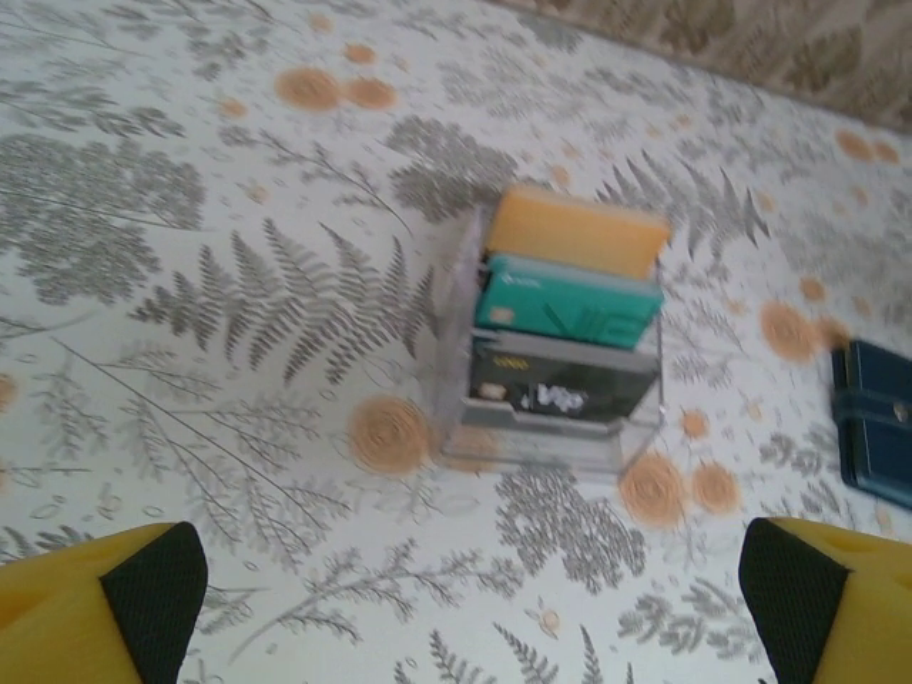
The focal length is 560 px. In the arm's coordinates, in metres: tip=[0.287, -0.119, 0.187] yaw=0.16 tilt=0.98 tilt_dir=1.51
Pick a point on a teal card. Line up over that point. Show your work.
Teal card: at (570, 301)
Where the gripper would land: (351, 606)
Error right in the picture: about 0.088 m
Error up in the picture: about 0.132 m
Picture right, in the arm's axes = (cos(yaw), sin(yaw)) = (cos(0.16), sin(0.16)) = (0.987, 0.159)
Picture up, in the arm's axes = (-sin(yaw), cos(yaw)) = (-0.159, 0.987)
Move = error right * picture right + error up * picture up = 0.088 * (0.987, 0.159) + 0.132 * (-0.159, 0.987) = (0.066, 0.144) m
New position = tip + move = (0.287, -0.119) + (0.066, 0.144) = (0.353, 0.025) m
Distance to move = sqrt(0.066^2 + 0.144^2) = 0.158 m
Lined up before moving (within 0.02 m)? 0.158 >= 0.02, so no
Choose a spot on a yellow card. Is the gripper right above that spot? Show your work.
Yellow card: at (579, 232)
Where the gripper would land: (351, 606)
Error right in the picture: about 0.089 m
Error up in the picture: about 0.162 m
Picture right, in the arm's axes = (cos(yaw), sin(yaw)) = (cos(0.16), sin(0.16)) = (0.987, 0.159)
Picture up, in the arm's axes = (-sin(yaw), cos(yaw)) = (-0.159, 0.987)
Move = error right * picture right + error up * picture up = 0.089 * (0.987, 0.159) + 0.162 * (-0.159, 0.987) = (0.062, 0.174) m
New position = tip + move = (0.287, -0.119) + (0.062, 0.174) = (0.349, 0.055) m
Distance to move = sqrt(0.062^2 + 0.174^2) = 0.185 m
Lined up (within 0.02 m)? 0.185 >= 0.02, so no
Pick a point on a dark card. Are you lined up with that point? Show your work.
Dark card: at (562, 389)
Where the gripper would land: (351, 606)
Error right in the picture: about 0.089 m
Error up in the picture: about 0.094 m
Picture right, in the arm's axes = (cos(yaw), sin(yaw)) = (cos(0.16), sin(0.16)) = (0.987, 0.159)
Picture up, in the arm's axes = (-sin(yaw), cos(yaw)) = (-0.159, 0.987)
Move = error right * picture right + error up * picture up = 0.089 * (0.987, 0.159) + 0.094 * (-0.159, 0.987) = (0.073, 0.107) m
New position = tip + move = (0.287, -0.119) + (0.073, 0.107) = (0.360, -0.012) m
Distance to move = sqrt(0.073^2 + 0.107^2) = 0.130 m
Lined up (within 0.02 m)? 0.130 >= 0.02, so no
